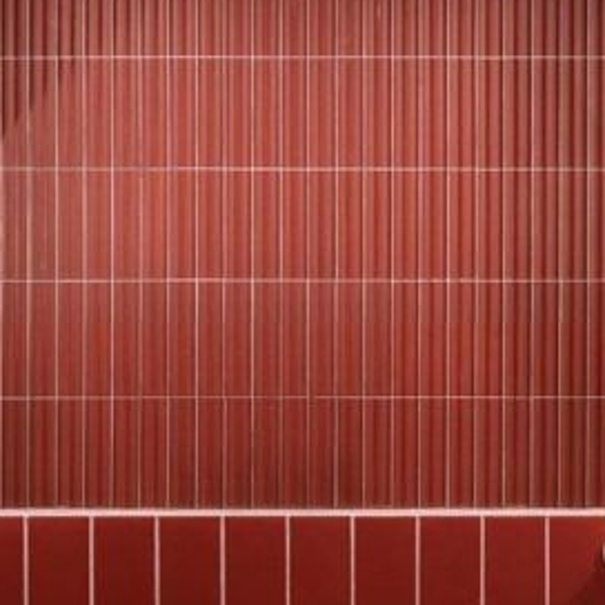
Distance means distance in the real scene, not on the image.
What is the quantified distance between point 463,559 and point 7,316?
2.23 feet

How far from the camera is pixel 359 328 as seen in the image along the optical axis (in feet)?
6.43

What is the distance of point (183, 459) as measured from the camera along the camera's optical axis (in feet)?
6.45

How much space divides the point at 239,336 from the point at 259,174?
0.22m

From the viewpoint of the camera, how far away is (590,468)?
1.93 m

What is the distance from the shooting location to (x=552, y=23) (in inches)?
75.6

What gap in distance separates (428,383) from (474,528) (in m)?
0.20

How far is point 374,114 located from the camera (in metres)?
1.96

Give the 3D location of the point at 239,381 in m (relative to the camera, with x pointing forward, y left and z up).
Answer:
(1.97, 0.08, -0.11)

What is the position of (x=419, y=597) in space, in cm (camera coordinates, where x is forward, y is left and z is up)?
(195, -15, -39)

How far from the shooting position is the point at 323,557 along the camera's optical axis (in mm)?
1948

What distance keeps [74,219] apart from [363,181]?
1.26 ft

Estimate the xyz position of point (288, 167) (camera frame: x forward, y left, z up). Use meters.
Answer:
(1.95, 0.02, 0.18)

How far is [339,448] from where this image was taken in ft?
6.46

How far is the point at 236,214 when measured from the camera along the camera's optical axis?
196cm

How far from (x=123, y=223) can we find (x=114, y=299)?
10 centimetres

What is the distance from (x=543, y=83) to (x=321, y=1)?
12.3 inches

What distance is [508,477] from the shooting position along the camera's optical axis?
1933 mm
